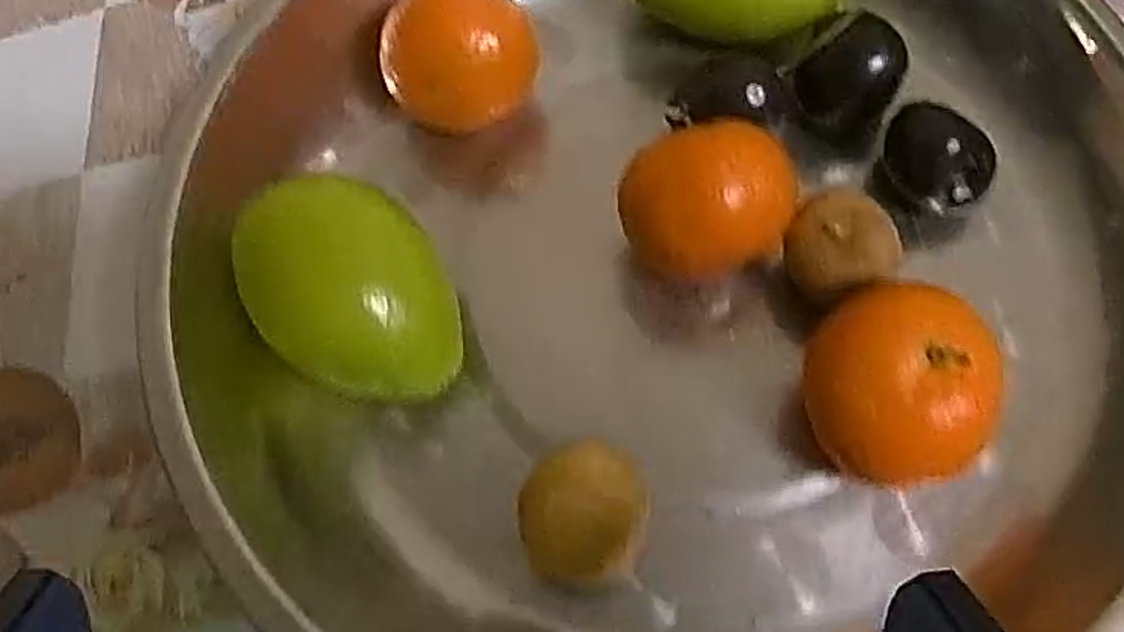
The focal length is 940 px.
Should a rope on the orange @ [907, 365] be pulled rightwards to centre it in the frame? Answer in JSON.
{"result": "no"}
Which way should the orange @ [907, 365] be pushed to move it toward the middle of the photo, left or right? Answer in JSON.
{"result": "left"}
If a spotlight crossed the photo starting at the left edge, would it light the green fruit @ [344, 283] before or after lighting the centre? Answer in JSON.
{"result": "before"}
